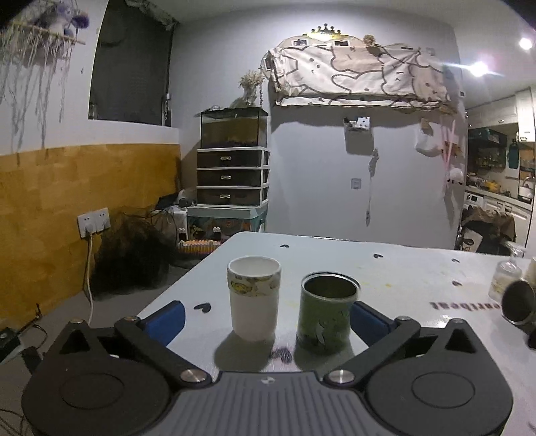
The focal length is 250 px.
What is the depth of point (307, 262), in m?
0.568
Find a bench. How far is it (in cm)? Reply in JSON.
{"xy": [402, 278], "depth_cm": 48.2}
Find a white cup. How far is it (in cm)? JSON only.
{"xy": [254, 302], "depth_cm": 28.1}
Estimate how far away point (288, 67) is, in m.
1.059
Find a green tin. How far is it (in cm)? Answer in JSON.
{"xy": [328, 312], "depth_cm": 27.0}
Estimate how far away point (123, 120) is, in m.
0.955
